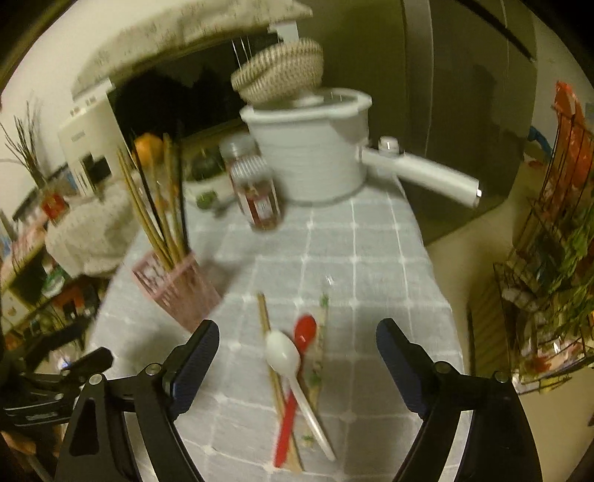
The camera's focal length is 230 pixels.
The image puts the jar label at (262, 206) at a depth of 0.337 metres.
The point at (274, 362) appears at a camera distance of 0.233 metres.
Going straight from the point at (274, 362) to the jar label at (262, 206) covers 0.222 metres.
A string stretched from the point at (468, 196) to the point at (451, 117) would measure 0.256 metres.
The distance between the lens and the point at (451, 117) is 0.337 metres.
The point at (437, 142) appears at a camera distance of 0.376 metres.
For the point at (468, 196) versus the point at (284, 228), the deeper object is the point at (284, 228).
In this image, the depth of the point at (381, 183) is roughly 0.424 metres.
